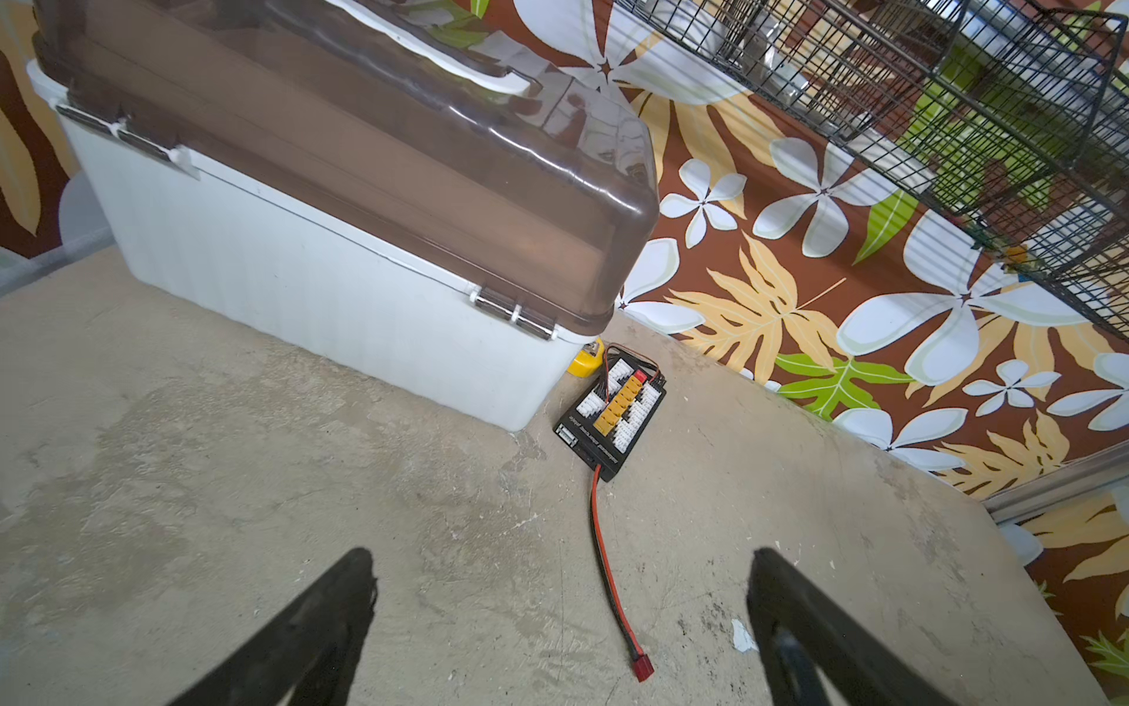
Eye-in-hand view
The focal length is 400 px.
Reading the image from its top edge downward, does the red plug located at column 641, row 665 come before the brown lid?
no
If a horizontal line swept up the image from its bottom edge, which would it touch first, the red plug or the brown lid?
the red plug
